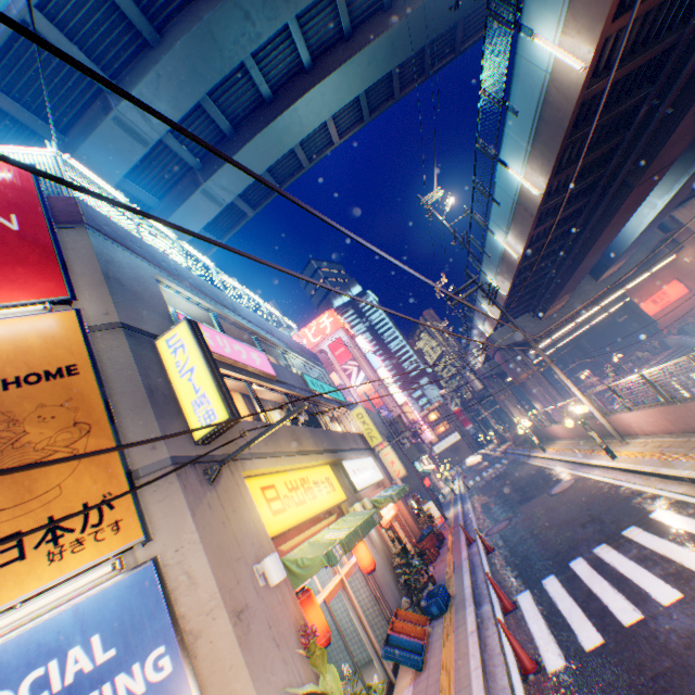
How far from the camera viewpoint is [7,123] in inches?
606

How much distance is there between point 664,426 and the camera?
38.7 ft

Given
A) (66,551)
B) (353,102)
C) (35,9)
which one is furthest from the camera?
(353,102)

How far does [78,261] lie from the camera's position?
7.32 meters

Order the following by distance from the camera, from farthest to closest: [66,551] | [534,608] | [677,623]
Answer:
1. [534,608]
2. [677,623]
3. [66,551]

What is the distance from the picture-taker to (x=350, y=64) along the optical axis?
19.6 meters

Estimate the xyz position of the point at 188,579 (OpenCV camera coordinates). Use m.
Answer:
(-2.25, 3.28, 4.92)

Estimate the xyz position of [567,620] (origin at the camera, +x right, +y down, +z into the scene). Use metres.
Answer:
(4.23, 5.26, 6.69)

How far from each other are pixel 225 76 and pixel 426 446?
3848 centimetres

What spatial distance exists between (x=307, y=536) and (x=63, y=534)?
5.31 metres

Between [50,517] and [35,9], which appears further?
[35,9]

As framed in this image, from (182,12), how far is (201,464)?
19.9m

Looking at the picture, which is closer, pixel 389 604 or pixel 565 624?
pixel 565 624

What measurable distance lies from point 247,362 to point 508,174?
13139 mm

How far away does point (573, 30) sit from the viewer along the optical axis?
8.77 m

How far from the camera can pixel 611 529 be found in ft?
29.0

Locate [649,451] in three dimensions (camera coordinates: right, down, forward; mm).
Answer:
(10063, 3451, 11562)

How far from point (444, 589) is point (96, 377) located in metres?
11.0

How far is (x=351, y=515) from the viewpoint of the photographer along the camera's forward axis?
1082cm

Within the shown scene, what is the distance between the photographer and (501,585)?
9711 mm

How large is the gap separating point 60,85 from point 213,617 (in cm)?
2158

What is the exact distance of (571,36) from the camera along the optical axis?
889cm

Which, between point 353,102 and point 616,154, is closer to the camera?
point 616,154
